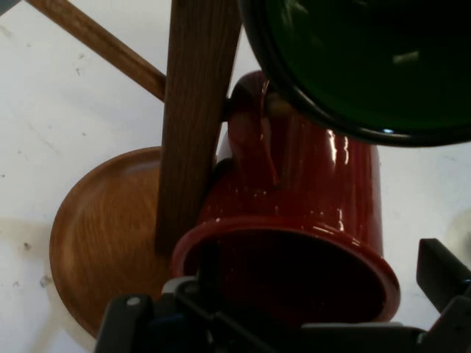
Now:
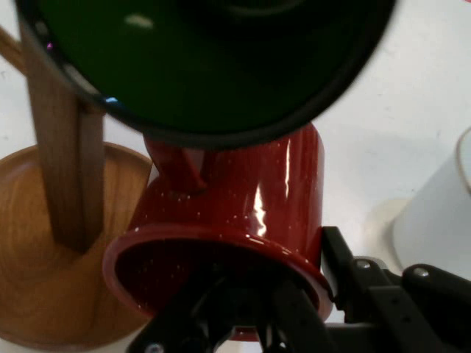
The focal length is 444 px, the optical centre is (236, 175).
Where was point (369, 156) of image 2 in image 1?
[448, 161]
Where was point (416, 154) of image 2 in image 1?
out of view
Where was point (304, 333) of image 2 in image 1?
on the gripper
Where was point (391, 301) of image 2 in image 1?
on the gripper
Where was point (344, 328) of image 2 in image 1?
on the gripper
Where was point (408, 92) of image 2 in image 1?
out of view
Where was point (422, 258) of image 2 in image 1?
out of view
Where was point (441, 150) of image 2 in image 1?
out of view
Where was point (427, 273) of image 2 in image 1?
out of view
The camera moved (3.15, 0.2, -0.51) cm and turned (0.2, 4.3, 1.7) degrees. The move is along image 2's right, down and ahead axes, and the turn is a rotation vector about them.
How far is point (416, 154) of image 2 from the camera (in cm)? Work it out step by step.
In image 1: out of view, so can't triangulate
Estimated depth ≈ 41.9 cm
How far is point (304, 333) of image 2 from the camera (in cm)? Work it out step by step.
In image 1: it moves with the camera, so can't triangulate
Estimated depth ≈ 9.9 cm
